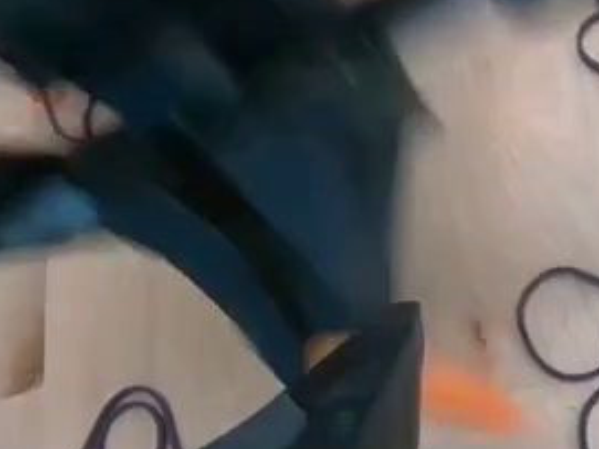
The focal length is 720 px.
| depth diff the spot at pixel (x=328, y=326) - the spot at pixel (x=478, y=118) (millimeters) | -92 |
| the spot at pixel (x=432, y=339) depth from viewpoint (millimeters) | 235 |
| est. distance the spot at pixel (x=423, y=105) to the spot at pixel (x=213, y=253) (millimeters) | 134 |
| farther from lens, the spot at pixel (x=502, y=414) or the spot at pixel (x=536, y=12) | spot at pixel (x=536, y=12) |
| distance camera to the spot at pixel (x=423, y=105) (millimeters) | 267 |
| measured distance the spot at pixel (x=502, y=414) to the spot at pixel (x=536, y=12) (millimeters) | 150 |
